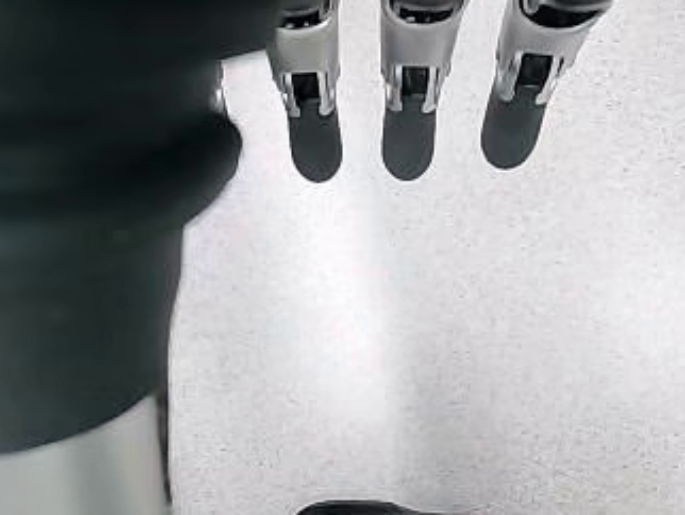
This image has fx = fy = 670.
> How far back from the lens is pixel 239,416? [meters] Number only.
0.569
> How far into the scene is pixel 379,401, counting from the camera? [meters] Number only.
0.564
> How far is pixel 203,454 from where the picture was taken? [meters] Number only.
0.565
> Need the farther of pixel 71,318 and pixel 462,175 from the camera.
pixel 462,175
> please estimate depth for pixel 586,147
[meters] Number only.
0.604
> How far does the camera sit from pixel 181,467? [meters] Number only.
0.564
